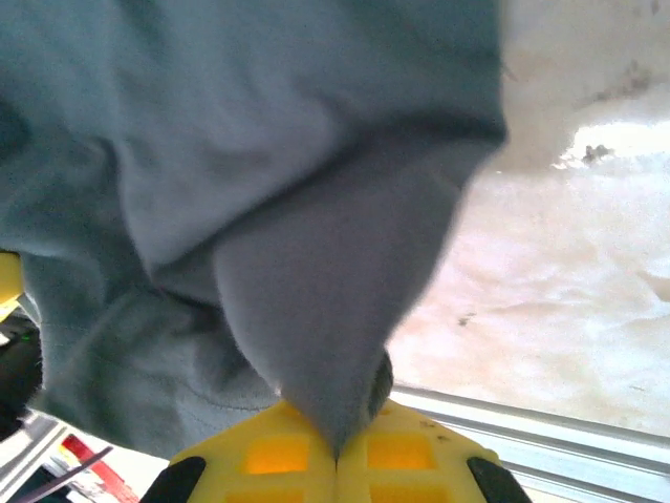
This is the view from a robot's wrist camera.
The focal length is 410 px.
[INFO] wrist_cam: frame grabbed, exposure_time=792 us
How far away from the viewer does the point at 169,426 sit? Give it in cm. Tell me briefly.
Depth: 14.6 centimeters.

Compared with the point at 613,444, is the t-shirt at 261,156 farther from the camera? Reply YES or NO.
NO

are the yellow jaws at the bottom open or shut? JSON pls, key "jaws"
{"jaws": "shut"}

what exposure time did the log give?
792 us

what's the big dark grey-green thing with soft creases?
It's a piece of fabric, possibly a garment.

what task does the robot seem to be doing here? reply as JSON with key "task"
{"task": "handling a piece of fabric, possibly lifting or folding it"}

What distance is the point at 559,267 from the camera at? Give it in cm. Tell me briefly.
About 12.4 centimeters.

